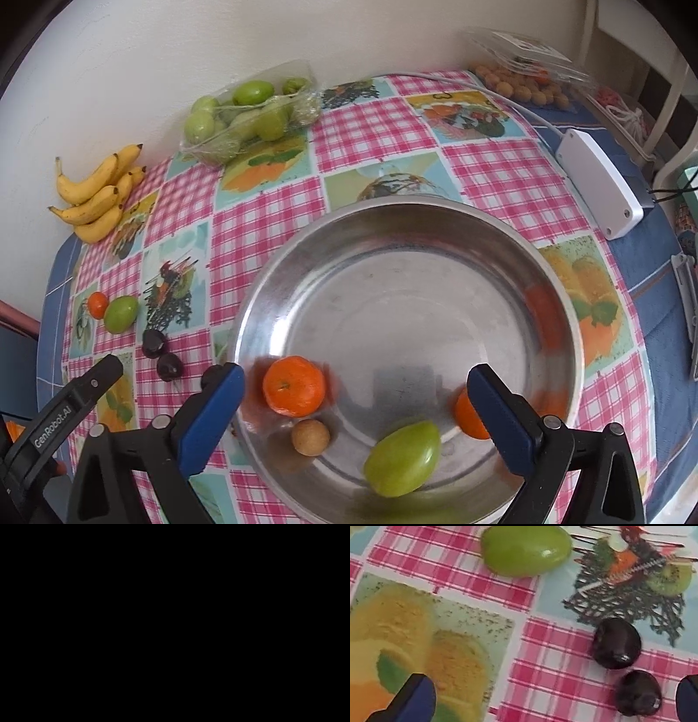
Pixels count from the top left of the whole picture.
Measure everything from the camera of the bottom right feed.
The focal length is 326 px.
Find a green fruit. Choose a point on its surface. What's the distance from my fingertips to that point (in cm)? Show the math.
Where the fingertips would meet: at (553, 674), depth ≈ 13.1 cm
Green fruit: at (526, 547), depth ≈ 18.5 cm
Forward = object depth - fingertip depth = 18.5 - 13.1 = 5.4 cm
Right of the fingertips ≈ -1.5 cm
Down from the fingertips ≈ -5.9 cm
Distance = √(forward² + right² + down²) = √(5.4² + (-1.5)² + (-5.9)²) = 8.1 cm
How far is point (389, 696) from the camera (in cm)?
17.2
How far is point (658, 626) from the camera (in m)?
0.203
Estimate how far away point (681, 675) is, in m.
0.190
